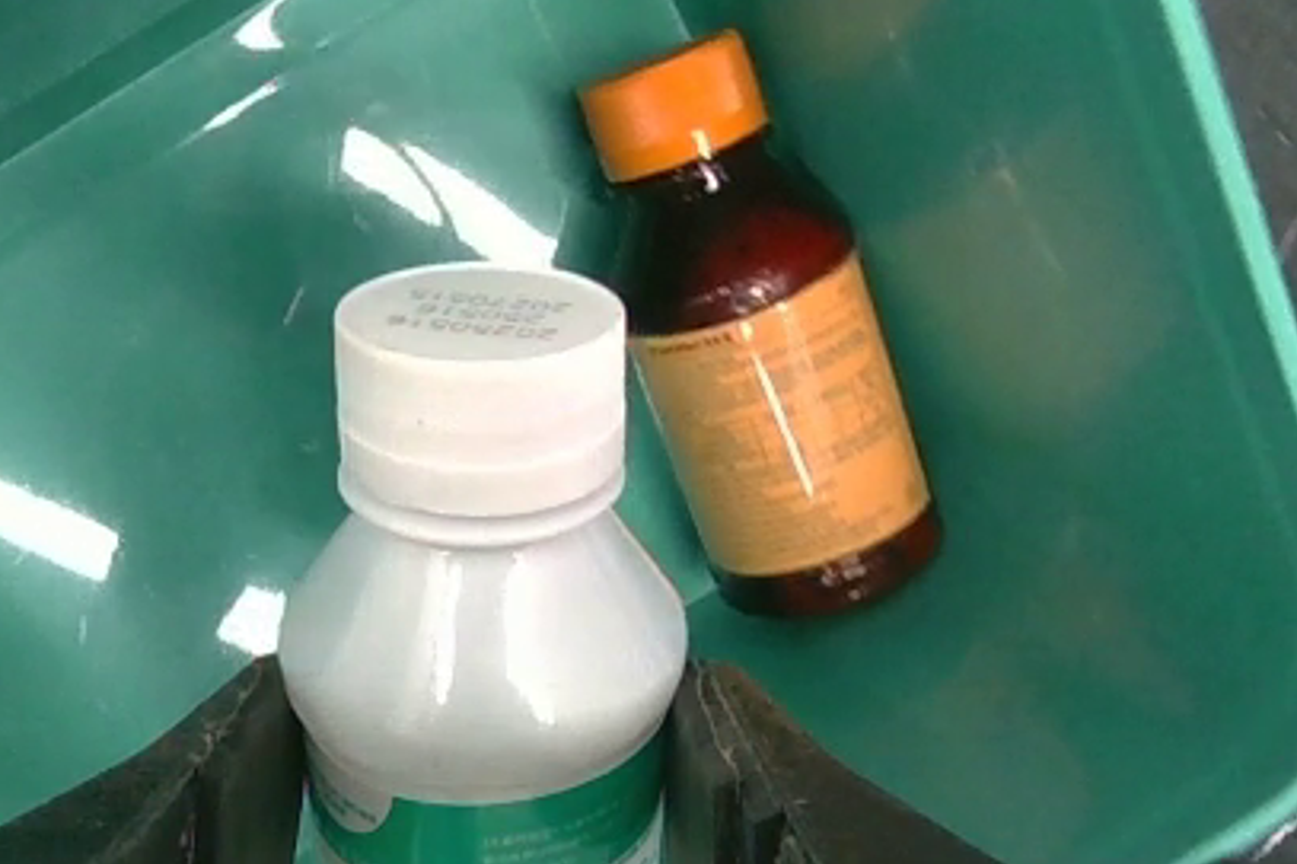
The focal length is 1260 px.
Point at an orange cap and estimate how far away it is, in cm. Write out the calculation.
Position in the image: (677, 109)
Edge pixels: (597, 143), (753, 78)
Size in pixels = sqrt((753 - 597)^2 + (143 - 78)^2) = 169 px
Physical size: about 2.7 cm
Distance from the camera = focal length * physical size / size in pixels = 1260 * 2.7 / 169 = 20.1 cm
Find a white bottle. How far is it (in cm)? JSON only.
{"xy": [485, 718], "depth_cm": 12.0}
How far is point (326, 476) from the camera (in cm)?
24.2
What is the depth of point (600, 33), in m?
0.228
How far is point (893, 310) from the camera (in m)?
0.219
